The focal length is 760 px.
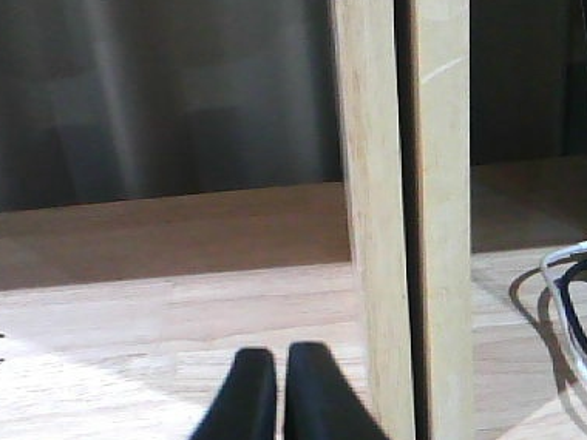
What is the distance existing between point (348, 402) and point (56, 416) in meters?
0.31

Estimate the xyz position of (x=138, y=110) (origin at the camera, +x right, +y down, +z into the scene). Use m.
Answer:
(-0.133, -0.094, 0.650)

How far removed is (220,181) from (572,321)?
1.211 feet

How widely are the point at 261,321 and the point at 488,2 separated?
318 mm

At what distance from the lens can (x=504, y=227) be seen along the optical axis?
1.636 feet

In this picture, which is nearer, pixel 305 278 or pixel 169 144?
pixel 305 278

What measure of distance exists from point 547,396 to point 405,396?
88mm

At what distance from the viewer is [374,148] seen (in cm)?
25.9

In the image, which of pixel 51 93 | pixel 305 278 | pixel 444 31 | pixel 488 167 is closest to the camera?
pixel 444 31

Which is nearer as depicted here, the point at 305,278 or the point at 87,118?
the point at 305,278

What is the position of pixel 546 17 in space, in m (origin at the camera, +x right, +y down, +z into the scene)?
(0.193, -0.155, 0.590)

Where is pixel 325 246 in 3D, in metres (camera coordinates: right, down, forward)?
(0.021, 0.017, 0.503)

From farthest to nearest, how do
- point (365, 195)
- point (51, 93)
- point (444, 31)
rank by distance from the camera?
point (51, 93) → point (365, 195) → point (444, 31)

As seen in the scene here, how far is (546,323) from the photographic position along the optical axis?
1.324ft

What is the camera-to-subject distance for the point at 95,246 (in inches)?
21.16

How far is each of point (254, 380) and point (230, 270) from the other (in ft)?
1.26

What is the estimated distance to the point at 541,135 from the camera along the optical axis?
63.4cm

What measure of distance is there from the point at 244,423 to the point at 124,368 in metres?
0.33

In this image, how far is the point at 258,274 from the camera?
1.572 ft

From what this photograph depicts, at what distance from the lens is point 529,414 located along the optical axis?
1.140 ft

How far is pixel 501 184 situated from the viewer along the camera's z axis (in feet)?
1.83

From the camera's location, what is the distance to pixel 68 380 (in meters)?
0.40

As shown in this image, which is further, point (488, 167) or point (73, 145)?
point (73, 145)
